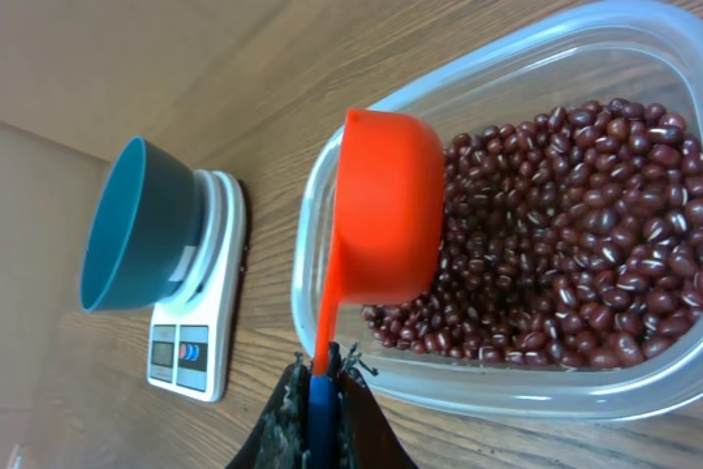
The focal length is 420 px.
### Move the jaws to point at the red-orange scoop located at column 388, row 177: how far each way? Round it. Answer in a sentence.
In the plane perpendicular to the gripper's axis, the tool must move to align with the red-orange scoop located at column 388, row 177 by 1 cm right and 4 cm up.

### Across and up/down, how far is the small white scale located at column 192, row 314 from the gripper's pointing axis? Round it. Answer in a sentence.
To center the small white scale located at column 192, row 314 on the tool axis, the gripper moves 13 cm left and 16 cm down.

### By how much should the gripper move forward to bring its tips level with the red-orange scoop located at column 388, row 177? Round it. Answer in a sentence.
The axial distance from the jaws to the red-orange scoop located at column 388, row 177 is 3 cm.

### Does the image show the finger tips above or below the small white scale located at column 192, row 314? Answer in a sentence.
The finger tips appear below the small white scale located at column 192, row 314 in the image.

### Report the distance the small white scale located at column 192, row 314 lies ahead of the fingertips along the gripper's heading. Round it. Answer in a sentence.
Measured along the approach axis, the fingertips are short of the small white scale located at column 192, row 314 by 25 cm.

